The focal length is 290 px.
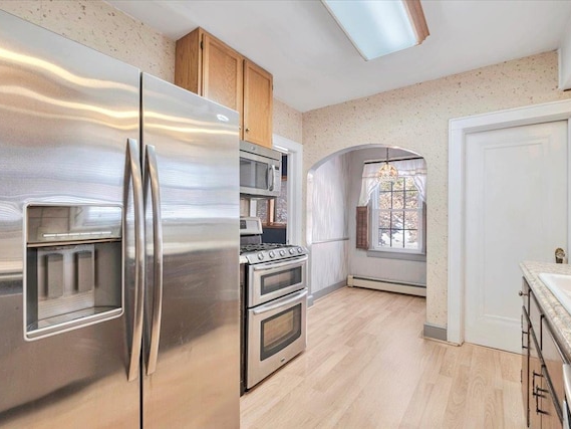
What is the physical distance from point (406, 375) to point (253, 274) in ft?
4.66

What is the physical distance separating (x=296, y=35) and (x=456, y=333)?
2.92 metres

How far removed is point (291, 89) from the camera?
10.3 feet

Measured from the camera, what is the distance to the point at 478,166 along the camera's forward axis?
8.88 feet

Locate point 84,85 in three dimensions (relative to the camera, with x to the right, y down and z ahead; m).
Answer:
(-0.71, -0.45, 1.05)

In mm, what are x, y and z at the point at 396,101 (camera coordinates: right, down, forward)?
(1184, -1188, 3033)

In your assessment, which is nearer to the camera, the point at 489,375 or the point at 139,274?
the point at 139,274

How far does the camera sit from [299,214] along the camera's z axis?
12.2 ft

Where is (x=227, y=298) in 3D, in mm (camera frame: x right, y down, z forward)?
(-310, 454, 1573)

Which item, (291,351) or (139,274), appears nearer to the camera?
(139,274)

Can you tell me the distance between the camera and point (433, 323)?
9.16 ft

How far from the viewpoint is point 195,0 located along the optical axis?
1827 mm

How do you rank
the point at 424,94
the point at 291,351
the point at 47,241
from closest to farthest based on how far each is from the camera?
the point at 47,241
the point at 291,351
the point at 424,94

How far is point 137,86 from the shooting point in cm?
119

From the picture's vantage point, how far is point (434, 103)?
9.22 feet

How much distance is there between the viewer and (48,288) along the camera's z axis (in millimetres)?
1033

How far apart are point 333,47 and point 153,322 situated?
7.47ft

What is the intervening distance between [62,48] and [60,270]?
761 mm

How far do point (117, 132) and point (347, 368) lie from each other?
88.8 inches

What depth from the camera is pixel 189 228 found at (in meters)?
1.38

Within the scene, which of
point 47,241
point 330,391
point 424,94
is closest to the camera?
point 47,241

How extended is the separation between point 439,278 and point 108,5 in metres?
3.38
